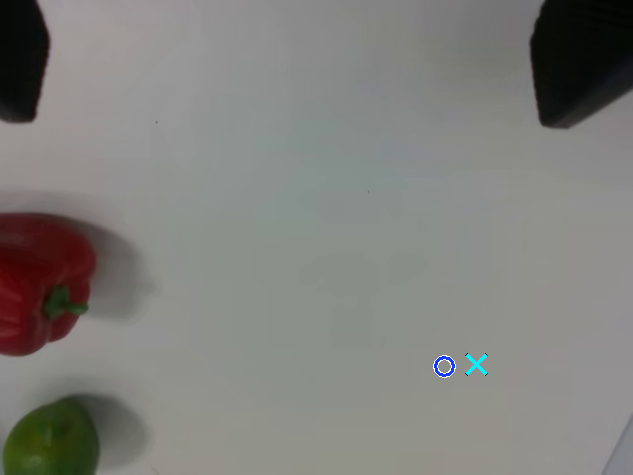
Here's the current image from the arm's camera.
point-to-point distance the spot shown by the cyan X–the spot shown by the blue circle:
2.5 centimeters
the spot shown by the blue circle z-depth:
47.7 centimeters
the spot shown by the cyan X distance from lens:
47.6 centimeters
